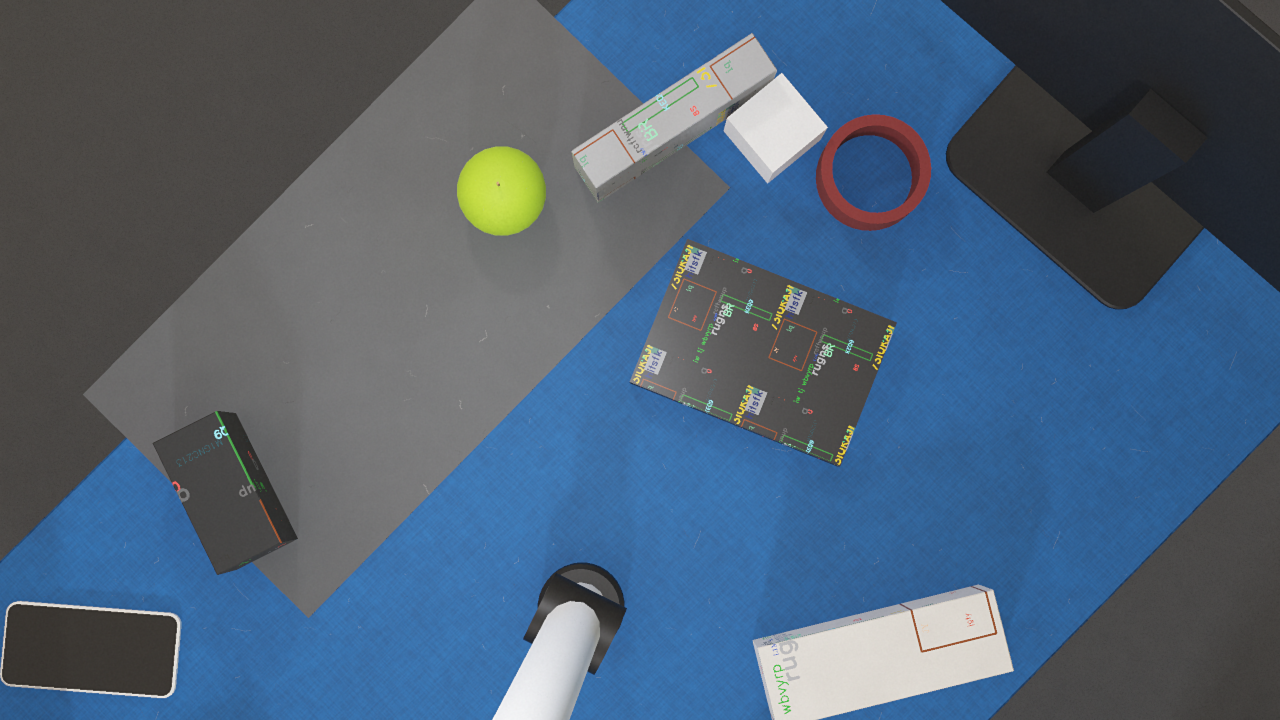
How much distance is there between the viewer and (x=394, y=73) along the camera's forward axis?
2.517 m

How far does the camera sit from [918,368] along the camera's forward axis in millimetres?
1611

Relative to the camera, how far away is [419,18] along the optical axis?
252.1 centimetres

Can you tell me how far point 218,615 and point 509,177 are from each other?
1.513 feet

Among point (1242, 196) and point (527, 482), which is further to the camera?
point (527, 482)

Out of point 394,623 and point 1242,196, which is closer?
point 1242,196

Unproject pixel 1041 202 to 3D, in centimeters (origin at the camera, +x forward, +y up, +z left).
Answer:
(160.9, 13.9, -35.4)

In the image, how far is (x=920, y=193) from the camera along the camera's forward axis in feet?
5.155

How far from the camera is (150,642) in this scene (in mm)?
1588

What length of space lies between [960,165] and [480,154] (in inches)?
16.64

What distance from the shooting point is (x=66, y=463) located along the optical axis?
2.486 metres

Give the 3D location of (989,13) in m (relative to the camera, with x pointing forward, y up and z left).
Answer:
(1.465, 0.278, -0.281)

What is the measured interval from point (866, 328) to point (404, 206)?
0.421 meters

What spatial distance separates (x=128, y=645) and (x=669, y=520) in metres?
0.484

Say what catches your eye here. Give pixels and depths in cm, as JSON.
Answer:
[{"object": "phone", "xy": [90, 649], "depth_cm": 158.7}, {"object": "box", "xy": [883, 655], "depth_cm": 152.9}]

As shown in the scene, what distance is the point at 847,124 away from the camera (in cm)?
157.4

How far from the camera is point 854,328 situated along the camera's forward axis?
158.3cm

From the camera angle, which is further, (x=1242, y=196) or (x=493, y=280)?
(x=493, y=280)
